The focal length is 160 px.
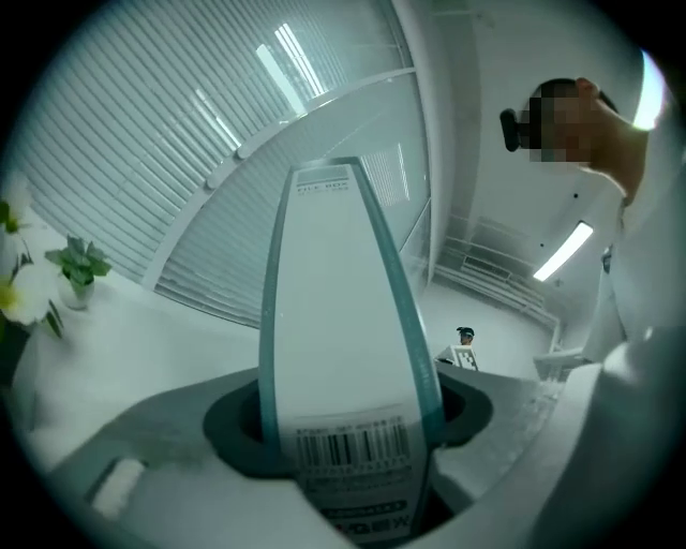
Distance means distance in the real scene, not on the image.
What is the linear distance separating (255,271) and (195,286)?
6.89 inches

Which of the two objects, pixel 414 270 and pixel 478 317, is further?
pixel 478 317

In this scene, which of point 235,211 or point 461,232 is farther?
point 461,232

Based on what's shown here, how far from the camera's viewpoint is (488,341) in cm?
194.5

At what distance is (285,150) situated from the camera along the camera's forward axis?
372 millimetres

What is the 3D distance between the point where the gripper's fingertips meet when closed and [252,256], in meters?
0.443

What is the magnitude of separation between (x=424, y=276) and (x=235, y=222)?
8.697 ft

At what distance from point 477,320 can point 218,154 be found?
3264 mm

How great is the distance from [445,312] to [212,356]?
2980mm

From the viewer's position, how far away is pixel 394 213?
971 mm

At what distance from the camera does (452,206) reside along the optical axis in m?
2.164

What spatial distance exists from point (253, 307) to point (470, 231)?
9.965 feet

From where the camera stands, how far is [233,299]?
42.7 cm

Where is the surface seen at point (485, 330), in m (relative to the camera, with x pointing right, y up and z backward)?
(2.206, -0.858, -2.046)

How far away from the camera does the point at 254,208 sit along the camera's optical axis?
38.4 cm

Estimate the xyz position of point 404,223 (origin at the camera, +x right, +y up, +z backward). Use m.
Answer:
(0.434, 0.401, -1.138)

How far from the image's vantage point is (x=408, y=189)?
99.9 centimetres

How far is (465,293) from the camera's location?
2.517 meters

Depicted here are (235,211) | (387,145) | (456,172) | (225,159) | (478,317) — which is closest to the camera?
(225,159)

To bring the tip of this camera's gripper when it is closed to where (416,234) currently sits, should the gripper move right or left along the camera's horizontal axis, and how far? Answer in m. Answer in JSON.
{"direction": "right", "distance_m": 0.658}

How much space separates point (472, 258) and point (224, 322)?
3.318m

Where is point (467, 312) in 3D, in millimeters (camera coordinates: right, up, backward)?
(2036, -597, -2316)

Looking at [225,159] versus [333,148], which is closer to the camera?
[225,159]

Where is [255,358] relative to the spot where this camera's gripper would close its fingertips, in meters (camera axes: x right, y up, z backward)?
(-0.239, -0.155, -0.245)

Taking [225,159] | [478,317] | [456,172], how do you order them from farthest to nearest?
[478,317] > [456,172] > [225,159]

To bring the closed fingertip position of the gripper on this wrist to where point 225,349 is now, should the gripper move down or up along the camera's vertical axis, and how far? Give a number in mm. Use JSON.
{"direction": "down", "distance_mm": 111}

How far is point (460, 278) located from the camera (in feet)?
8.193
